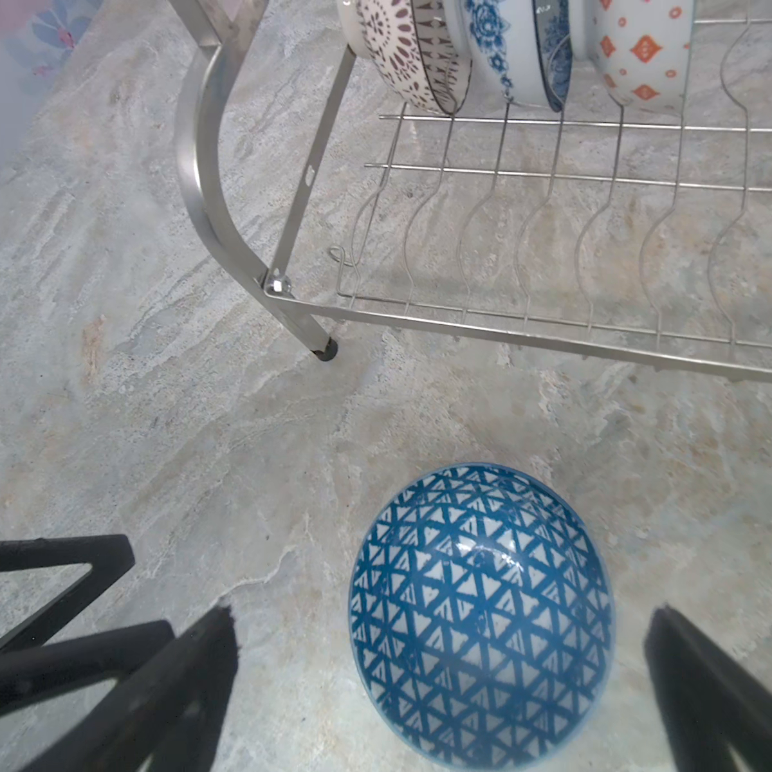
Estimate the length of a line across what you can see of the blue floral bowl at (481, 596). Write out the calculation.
Actual size ≈ 11.6 cm
Opposite edges: (349, 615), (612, 615)
Size in pixels = 612 - 349 = 263 px
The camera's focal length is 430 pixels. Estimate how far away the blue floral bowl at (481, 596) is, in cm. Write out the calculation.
Depth = focal length · actual size / size in pixels = 430 · 11.6 / 263 = 19.0 cm
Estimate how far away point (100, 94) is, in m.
0.419
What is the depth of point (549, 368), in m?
0.277
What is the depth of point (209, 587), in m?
0.269
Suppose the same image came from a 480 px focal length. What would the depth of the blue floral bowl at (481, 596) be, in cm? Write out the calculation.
Depth = focal length · actual size / size in pixels = 480 · 11.6 / 263 = 21.2 cm
